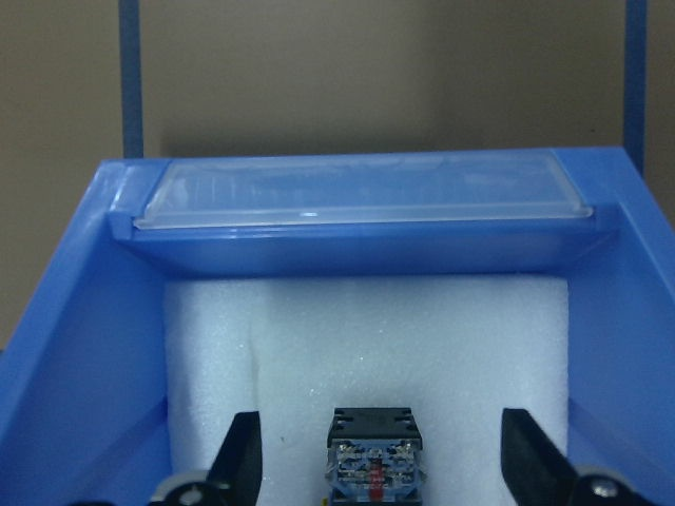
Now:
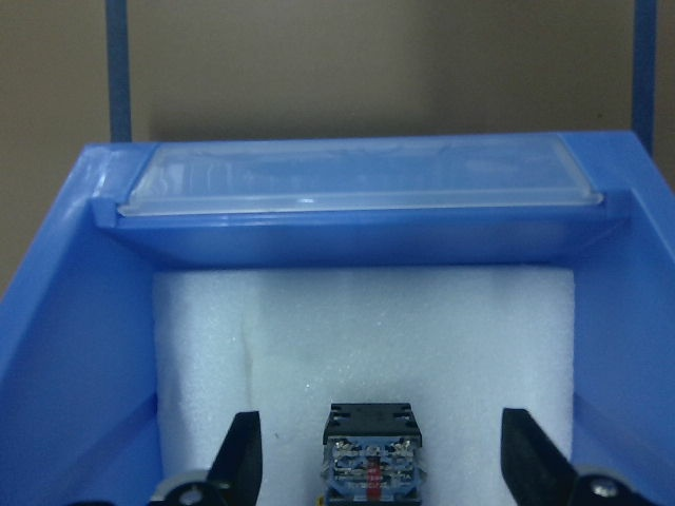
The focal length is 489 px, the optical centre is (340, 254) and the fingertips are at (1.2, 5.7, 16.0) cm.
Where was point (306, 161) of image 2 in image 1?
[311, 176]
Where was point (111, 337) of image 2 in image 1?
[125, 344]
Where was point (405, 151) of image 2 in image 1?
[406, 166]
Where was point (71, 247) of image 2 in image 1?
[90, 258]
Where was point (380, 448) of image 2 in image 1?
[382, 450]
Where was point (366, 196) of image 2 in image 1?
[368, 210]
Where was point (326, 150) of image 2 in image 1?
[330, 165]
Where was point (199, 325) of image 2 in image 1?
[208, 332]
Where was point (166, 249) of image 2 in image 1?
[177, 260]
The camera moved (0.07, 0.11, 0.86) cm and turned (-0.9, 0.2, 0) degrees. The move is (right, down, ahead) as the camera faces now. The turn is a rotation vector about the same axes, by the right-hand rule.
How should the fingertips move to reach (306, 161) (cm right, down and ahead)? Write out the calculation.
In image 1: (311, 176)
Lens distortion: small
Without the rotation = (311, 176) rotated by (0.9, -0.2, 0) degrees = (309, 168)
Shift in y = 168 − 161 = 7 px, too small to triangulate
Depth by eye ≈ 17.2 cm
Right of the camera = (x − centre x) × depth ÷ focal length = (306 − 340) × 17.2 ÷ 489 = -1.2 cm
Down from the camera = (y − centre y) × depth ÷ focal length = (161 − 254) × 17.2 ÷ 489 = -3.3 cm
From the fingertips = (right, down, depth) − fingertips = (-1.2, -3.3, 17.2) − (1.2, 5.7, 16.0) = (-2.4, -9.0, 1.2) cm
Between the fingers? no
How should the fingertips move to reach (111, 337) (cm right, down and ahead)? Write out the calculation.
In image 1: (125, 344)
Lens distortion: small
Without the rotation = (125, 344) rotated by (0.9, -0.2, 0) degrees = (124, 336)
Shift in x = 124 − 111 = 13 px
Pixels from centre = 124 − 340 = -216 px
Depth = (focal length × move right − pixels from centre × move ahead) ÷ shift = (489 × 0.07 − (-216) × 0.86) ÷ 13 = (34.23 − (-185.76)) ÷ 13 = 219.99 ÷ 13 = 16.9 cm
Right of the camera = (x − centre x) × depth ÷ focal length = (111 − 340) × 16.9 ÷ 489 = -7.9 cm
Down from the camera = (y − centre y) × depth ÷ focal length = (337 − 254) × 16.9 ÷ 489 = 2.9 cm
From the fingertips = (right, down, depth) − fingertips = (-7.9, 2.9, 16.9) − (1.2, 5.7, 16.0) = (-9.1, -2.8, 0.9) cm
Between the fingers? no
